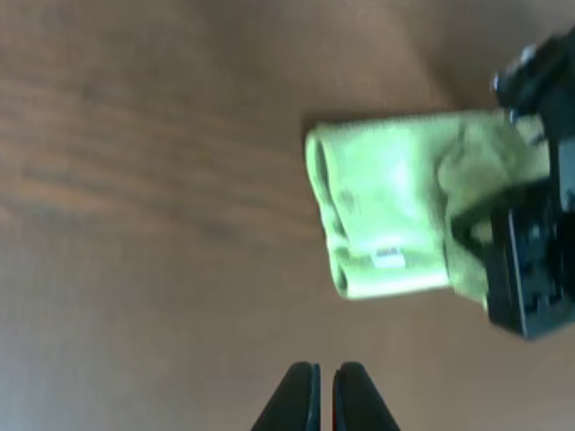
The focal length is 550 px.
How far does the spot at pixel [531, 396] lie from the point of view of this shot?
379 mm.
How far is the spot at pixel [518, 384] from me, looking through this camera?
376 mm.
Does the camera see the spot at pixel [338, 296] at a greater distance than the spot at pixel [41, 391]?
Yes.
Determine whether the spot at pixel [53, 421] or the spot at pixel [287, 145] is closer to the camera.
The spot at pixel [53, 421].
